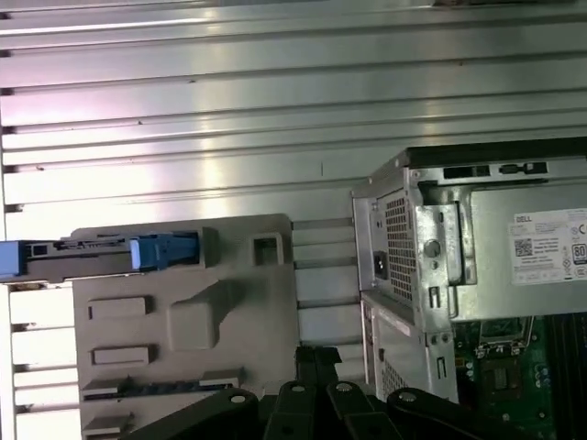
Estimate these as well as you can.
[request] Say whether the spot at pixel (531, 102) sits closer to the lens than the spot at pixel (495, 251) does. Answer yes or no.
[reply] no
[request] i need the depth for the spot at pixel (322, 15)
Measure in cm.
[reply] That's 38.0 cm.
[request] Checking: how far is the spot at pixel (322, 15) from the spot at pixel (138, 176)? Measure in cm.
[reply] Around 25.4 cm.
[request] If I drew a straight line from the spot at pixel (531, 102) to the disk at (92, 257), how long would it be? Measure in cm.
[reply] Looks like 43.5 cm.
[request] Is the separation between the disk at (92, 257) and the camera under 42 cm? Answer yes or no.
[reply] yes
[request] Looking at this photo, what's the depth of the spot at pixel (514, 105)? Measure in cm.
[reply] 38.1 cm, roughly.
